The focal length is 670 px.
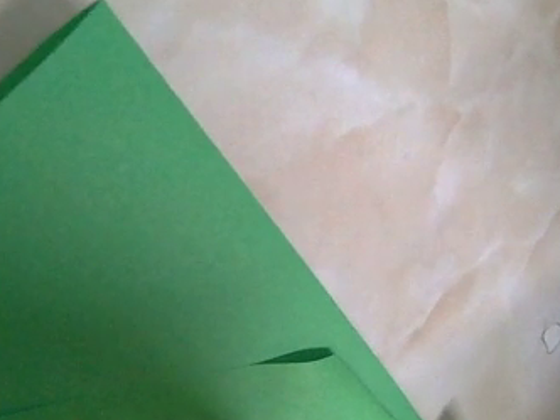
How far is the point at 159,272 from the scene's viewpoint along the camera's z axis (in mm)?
73

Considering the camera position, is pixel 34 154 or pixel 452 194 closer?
pixel 34 154

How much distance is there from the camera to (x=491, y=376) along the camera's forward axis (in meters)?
0.135

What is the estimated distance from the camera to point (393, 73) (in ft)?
0.334

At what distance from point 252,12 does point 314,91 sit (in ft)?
0.047

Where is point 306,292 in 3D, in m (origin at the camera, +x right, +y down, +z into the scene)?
(0.003, 0.011, 0.089)

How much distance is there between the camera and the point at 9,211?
0.062 metres

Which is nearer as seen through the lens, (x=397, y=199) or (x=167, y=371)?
(x=167, y=371)

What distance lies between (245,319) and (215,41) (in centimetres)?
3.4

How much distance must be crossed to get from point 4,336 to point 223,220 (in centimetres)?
2.8

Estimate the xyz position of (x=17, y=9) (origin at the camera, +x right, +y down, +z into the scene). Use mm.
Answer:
(-25, -19, 63)

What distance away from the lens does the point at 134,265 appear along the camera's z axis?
7.1 cm

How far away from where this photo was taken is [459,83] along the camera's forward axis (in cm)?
11.3

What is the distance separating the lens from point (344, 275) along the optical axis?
0.329 feet

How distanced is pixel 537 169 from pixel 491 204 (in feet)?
0.055

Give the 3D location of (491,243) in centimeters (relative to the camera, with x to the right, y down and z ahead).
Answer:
(4.0, 0.7, 12.8)

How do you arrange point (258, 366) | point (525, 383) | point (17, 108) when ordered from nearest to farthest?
point (17, 108) < point (258, 366) < point (525, 383)

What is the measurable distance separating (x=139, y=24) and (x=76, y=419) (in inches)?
1.69

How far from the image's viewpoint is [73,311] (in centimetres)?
6.7

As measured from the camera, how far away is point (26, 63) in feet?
0.208

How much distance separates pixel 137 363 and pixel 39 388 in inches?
0.45

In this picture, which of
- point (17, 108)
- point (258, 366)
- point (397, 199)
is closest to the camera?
point (17, 108)

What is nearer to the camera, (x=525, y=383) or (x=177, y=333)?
(x=177, y=333)
